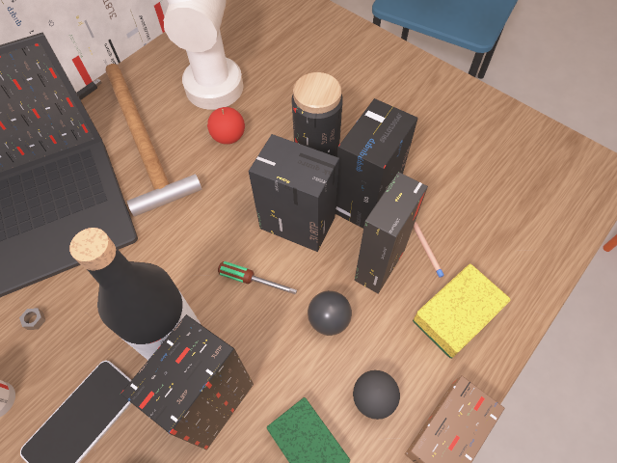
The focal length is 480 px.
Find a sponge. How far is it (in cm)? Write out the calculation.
Location: (460, 311)
Opposite edges: (430, 339), (489, 280)
Apparent span = √((489 − 430)² + (339 − 280)²) = 83 px
Real span ≈ 11.3 cm
Distance = focal length × real span ÷ apparent span = 480 × 11.3 ÷ 83 = 65.3 cm
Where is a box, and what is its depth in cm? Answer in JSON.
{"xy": [371, 158], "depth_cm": 59.3}
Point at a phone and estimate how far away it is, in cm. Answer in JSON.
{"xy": [80, 419], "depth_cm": 59.7}
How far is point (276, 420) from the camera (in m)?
0.578
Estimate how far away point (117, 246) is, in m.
0.709
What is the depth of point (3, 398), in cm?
59.4
